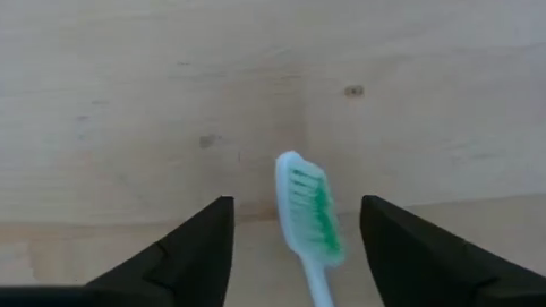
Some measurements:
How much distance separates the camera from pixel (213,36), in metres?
Approx. 0.107 metres
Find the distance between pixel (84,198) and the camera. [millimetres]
Approx. 116 millimetres
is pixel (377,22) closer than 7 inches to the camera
Yes
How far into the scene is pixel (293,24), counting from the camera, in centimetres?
Approx. 10.7 centimetres
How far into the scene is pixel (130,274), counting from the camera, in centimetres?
Approx. 6.1 centimetres
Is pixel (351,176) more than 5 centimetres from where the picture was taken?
Yes
